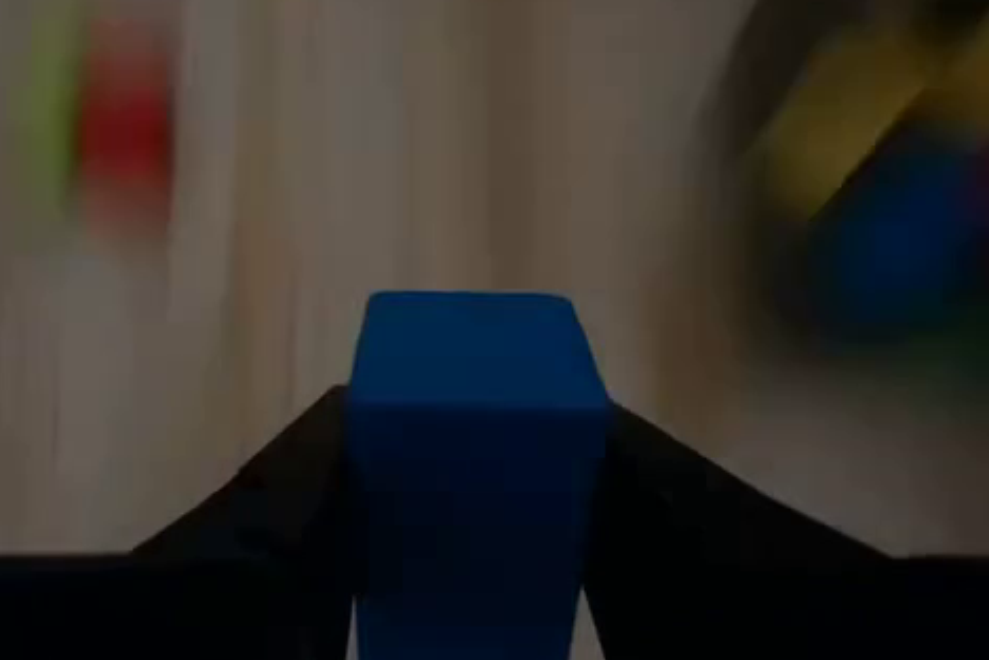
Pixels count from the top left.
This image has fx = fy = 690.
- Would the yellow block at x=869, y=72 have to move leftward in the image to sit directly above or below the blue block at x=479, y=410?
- Yes.
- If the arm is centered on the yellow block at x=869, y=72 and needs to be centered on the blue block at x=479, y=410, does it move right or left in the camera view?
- Left.
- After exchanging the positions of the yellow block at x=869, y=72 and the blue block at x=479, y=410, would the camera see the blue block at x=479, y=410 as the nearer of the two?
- No.
